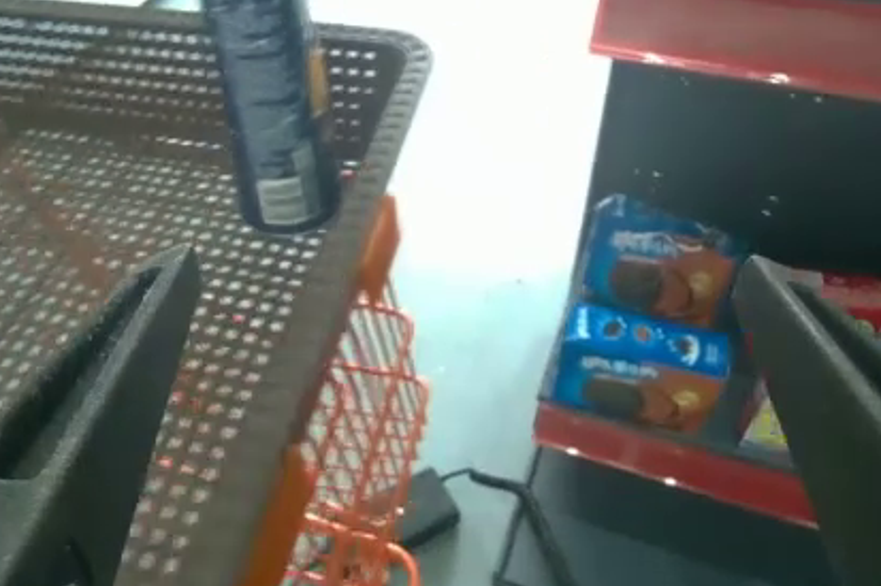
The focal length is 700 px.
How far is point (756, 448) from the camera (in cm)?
55.6
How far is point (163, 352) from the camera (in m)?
0.112
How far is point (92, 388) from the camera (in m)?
0.093
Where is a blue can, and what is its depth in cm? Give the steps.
Position in the image: (280, 60)
Endpoints: (222, 81), (323, 65)
Apparent span = √((323 - 222)² + (81 - 65)²) = 102 px
Real span ≈ 5.3 cm
Distance from the camera = focal length · real span / apparent span = 700 · 5.3 / 102 = 36.4 cm
